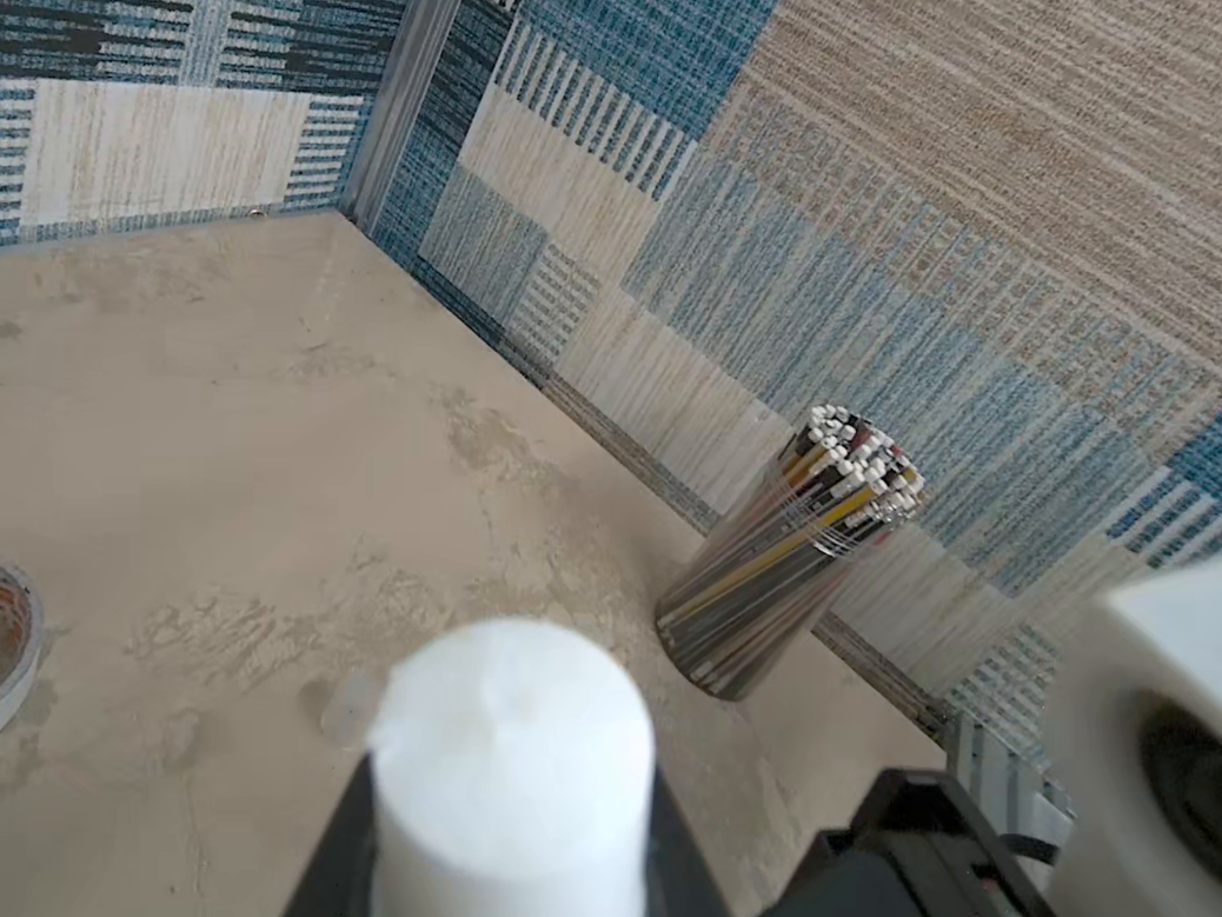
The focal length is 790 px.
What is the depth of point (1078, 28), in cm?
52.3
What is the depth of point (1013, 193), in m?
0.562
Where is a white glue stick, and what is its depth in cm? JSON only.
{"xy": [511, 742], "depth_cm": 6.4}
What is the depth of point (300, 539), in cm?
48.1
